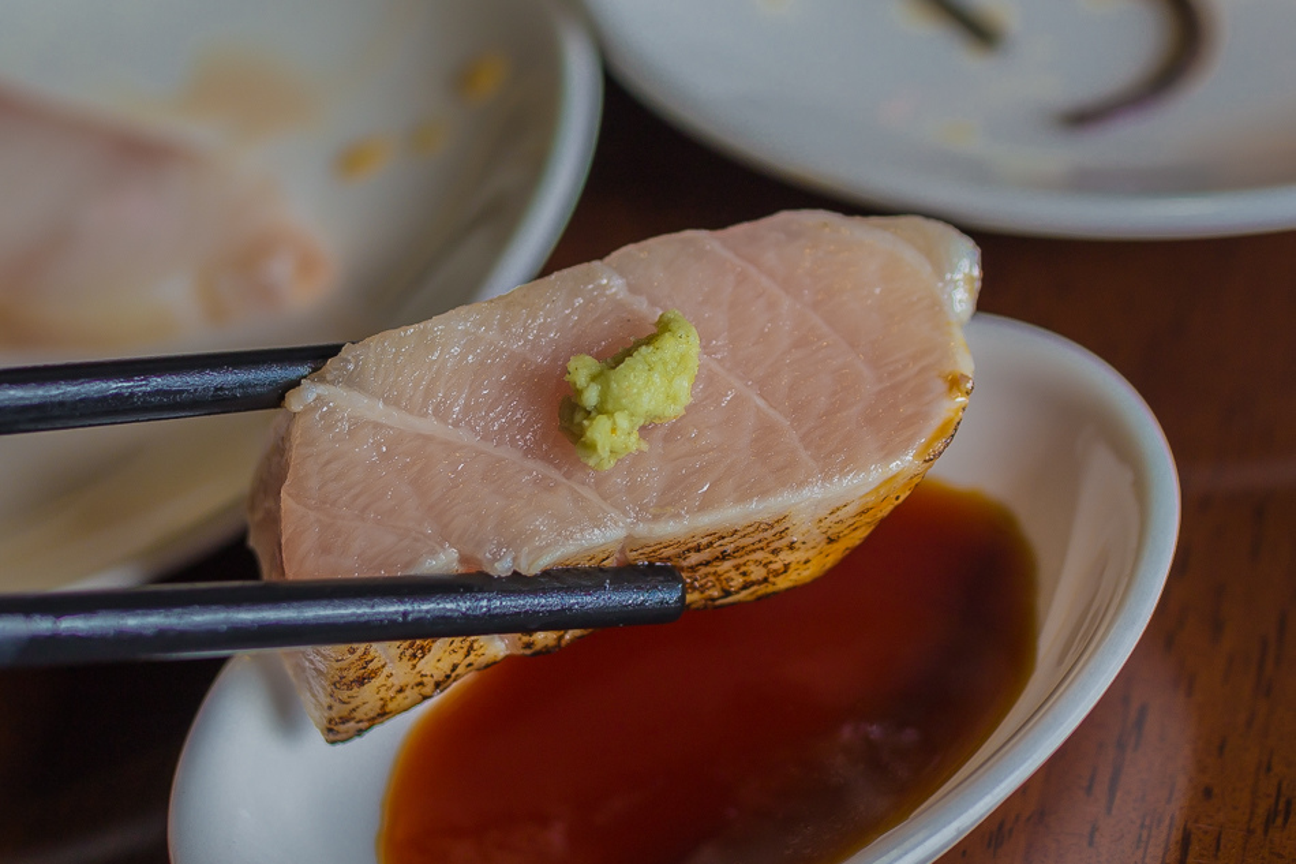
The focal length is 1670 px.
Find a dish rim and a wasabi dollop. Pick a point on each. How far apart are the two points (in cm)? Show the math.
Dish rim: pixel (1075, 681), depth ≈ 13.7 cm
Wasabi dollop: pixel (629, 392), depth ≈ 13.4 cm
Difference across the image ≈ 4.4 cm
Depth difference = 13.7 - 13.4 = 0.3 cm
Distance = √(difference across the image² + depth difference²) = √(4.4² + 0.3²) = 4.4 cm
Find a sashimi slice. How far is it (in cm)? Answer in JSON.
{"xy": [703, 479], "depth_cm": 14.3}
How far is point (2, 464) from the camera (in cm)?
19.2
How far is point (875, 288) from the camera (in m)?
0.151
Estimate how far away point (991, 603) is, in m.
0.157
